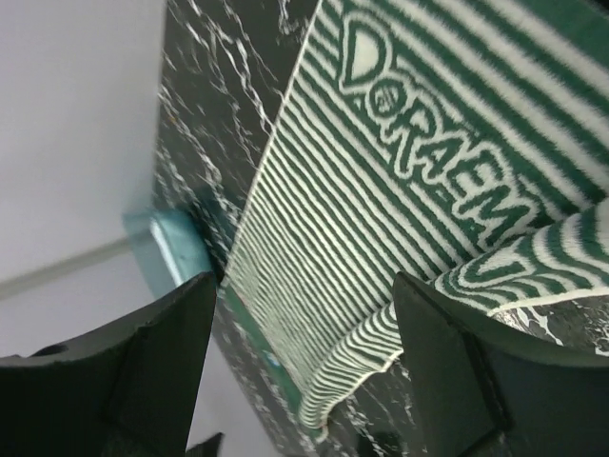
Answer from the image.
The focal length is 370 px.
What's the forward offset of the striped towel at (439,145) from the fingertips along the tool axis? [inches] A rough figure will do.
6
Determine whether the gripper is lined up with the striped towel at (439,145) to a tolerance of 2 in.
no
